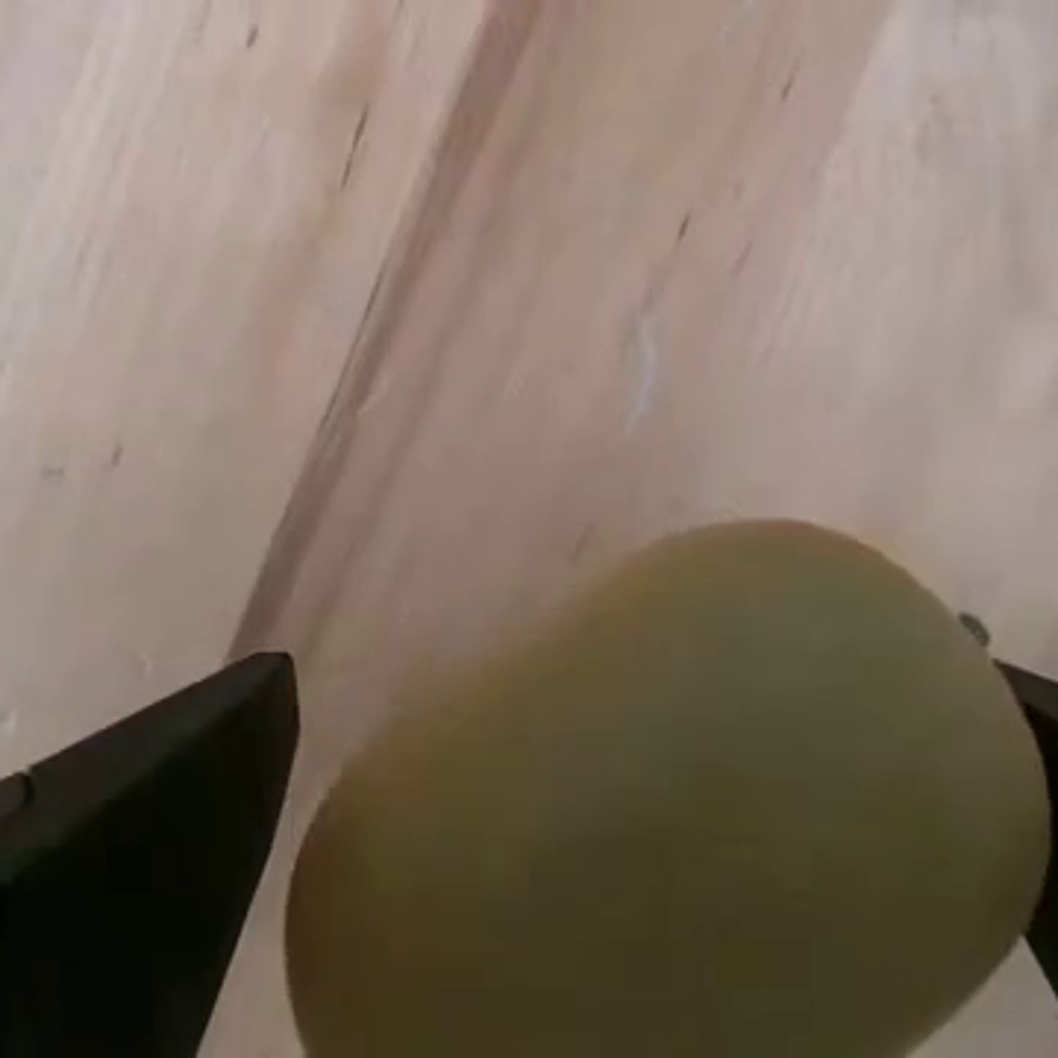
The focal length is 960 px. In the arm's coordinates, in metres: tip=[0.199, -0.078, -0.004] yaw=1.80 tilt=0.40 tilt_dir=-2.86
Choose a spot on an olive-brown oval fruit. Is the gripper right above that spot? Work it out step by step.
Olive-brown oval fruit: at (683, 841)
Where the gripper would land: (624, 705)
Error right in the image ≈ 0.003 m
Error up in the image ≈ -0.008 m
Image right, in the arm's axes = (cos(yaw), sin(yaw)) = (cos(1.80), sin(1.80)) = (-0.227, 0.974)
Image up, in the arm's axes = (-sin(yaw), cos(yaw)) = (-0.974, -0.227)
Move = error right × image right + error up × image up = 0.003 × (-0.227, 0.974) + (-0.008) × (-0.974, -0.227) = (0.007, 0.005) m
New position = tip + move = (0.199, -0.078) + (0.007, 0.005) = (0.206, -0.073) m
Distance to move = √(0.007² + 0.005²) = 0.009 m
Lined up (within 0.02 m)? 0.009 < 0.02, so yes
